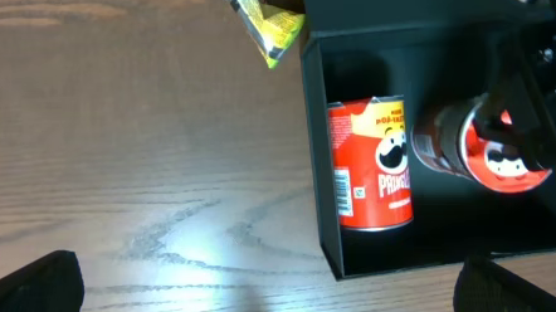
Prompt: To drag the red can at (367, 121) toward the centre of the photo, which way should it be pulled, left or right?
Response: left

Prompt: Mirror this picture across its horizontal midline: is the red can at (367, 121) now right or left of centre?
Response: right

